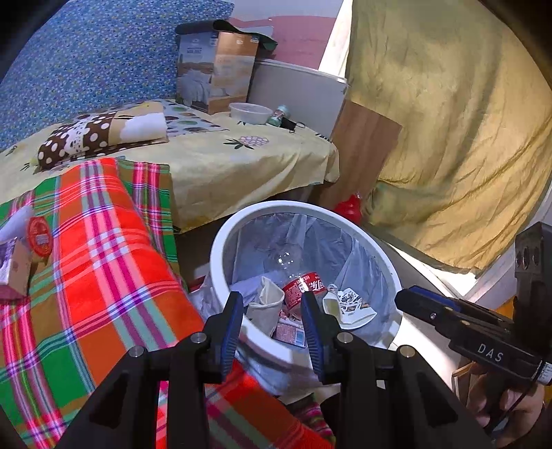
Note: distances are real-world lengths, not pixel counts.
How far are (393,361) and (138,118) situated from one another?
2.529 ft

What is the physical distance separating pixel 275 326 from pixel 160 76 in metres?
1.47

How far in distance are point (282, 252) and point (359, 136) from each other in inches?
31.57

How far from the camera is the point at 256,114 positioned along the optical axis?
90.9 centimetres

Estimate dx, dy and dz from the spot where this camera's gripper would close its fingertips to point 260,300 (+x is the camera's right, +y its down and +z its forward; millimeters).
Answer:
(-17, 37, 128)

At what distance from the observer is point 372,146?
0.82 metres

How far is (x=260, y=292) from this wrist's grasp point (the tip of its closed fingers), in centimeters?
14.2

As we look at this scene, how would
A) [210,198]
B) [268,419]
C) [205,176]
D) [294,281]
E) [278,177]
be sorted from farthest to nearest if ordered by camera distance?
1. [278,177]
2. [210,198]
3. [205,176]
4. [294,281]
5. [268,419]

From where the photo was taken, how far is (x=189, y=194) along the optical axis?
0.52 m

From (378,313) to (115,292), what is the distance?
0.975ft

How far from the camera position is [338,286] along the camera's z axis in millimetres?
344

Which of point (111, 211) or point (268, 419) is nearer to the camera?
point (268, 419)

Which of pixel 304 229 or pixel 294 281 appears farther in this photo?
pixel 304 229

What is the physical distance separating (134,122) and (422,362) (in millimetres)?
758

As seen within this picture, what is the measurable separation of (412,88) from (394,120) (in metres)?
0.20

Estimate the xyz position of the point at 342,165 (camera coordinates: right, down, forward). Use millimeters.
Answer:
(336, -382, 963)

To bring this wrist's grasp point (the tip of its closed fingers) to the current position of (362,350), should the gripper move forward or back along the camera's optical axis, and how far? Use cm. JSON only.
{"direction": "back", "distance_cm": 6.2}

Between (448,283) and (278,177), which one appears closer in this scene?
(278,177)

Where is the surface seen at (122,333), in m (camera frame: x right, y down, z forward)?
(-0.120, 0.071, 0.126)

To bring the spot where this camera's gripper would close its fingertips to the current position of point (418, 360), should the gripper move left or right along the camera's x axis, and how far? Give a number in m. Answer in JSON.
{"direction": "right", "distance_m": 0.055}

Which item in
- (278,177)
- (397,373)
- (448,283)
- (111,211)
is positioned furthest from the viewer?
(448,283)

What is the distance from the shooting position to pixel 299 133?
36.39 inches

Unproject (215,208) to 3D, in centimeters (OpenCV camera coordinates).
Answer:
(-17.3, -10.2, 61.5)

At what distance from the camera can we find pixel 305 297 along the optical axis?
11.2 centimetres

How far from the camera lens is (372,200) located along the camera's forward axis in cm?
96.0

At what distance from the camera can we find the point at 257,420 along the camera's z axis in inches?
4.35

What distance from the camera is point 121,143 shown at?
0.48m
